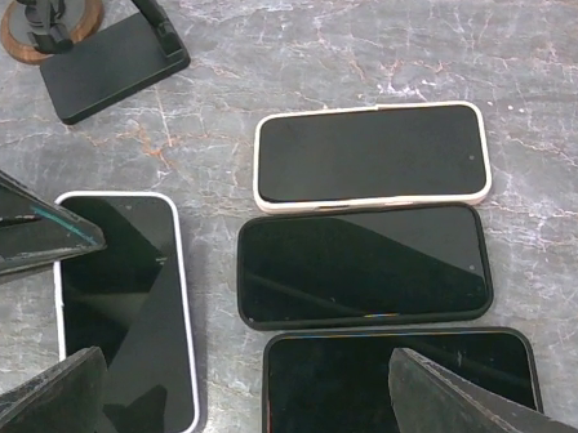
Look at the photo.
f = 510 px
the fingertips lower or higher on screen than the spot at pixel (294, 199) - Lower.
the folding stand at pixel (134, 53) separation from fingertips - 34 centimeters.
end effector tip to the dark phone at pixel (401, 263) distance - 19 centimeters.
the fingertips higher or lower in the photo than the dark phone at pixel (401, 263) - Lower.
